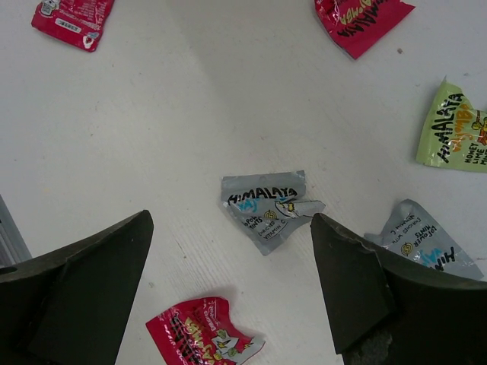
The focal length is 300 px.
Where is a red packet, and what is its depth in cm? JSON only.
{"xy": [355, 23], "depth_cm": 33.4}
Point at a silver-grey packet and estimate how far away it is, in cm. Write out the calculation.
Pixel: (266, 204)
Opposite edges: (237, 222), (303, 171)
Span in the image = √((303 - 237)² + (222 - 171)²) = 83 px
Physical span ≈ 8.9 cm
Distance = focal length × physical span / span in the image = 300 × 8.9 / 83 = 32.2 cm
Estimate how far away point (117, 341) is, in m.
0.11
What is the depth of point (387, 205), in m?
0.31
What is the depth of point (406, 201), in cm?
29.8
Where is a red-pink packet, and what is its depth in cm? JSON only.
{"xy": [74, 22], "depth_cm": 36.5}
